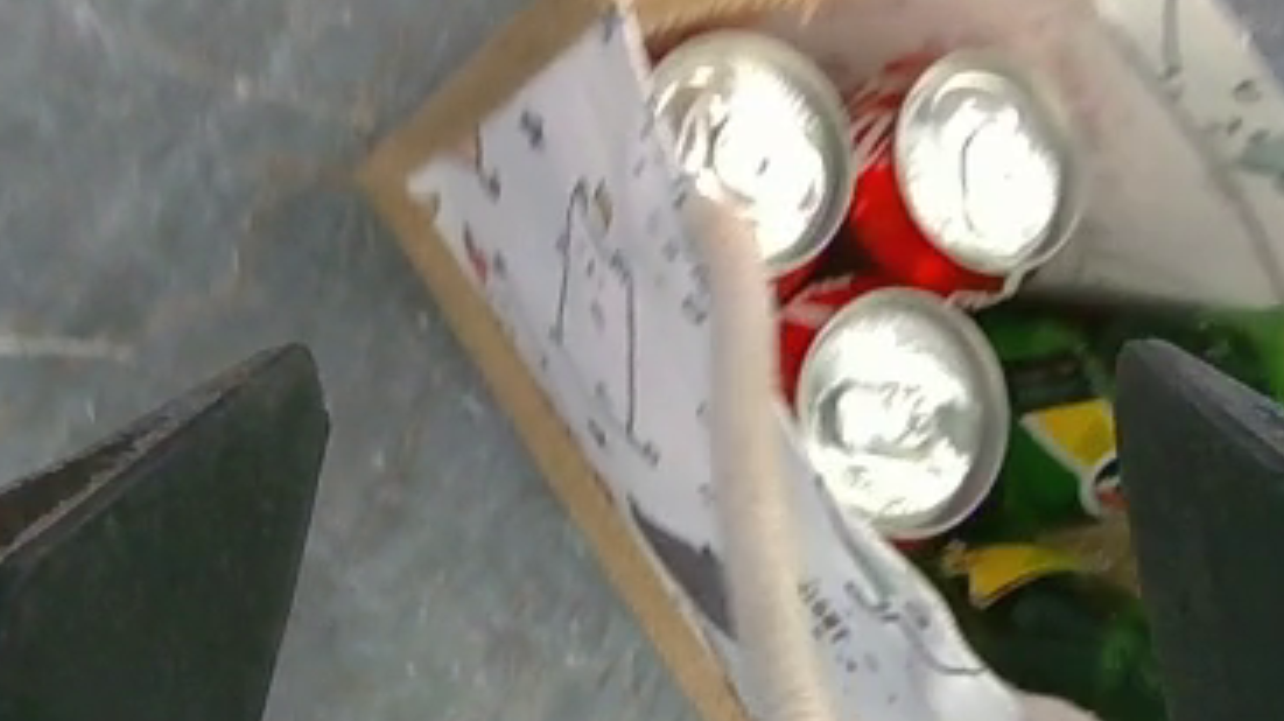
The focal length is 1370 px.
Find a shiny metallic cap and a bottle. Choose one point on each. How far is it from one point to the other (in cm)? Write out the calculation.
Shiny metallic cap: at (900, 393), depth ≈ 30.2 cm
Bottle: at (1054, 628), depth ≈ 29.0 cm
Difference in the image plane ≈ 5.8 cm
Depth difference = 30.2 - 29.0 = 1.2 cm
Distance = √(difference in the image plane² + depth difference²) = √(5.8² + 1.2²) = 5.9 cm
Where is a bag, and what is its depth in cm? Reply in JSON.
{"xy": [607, 299], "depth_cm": 28.5}
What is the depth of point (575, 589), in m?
0.378
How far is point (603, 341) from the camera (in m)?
0.296
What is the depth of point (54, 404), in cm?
33.3
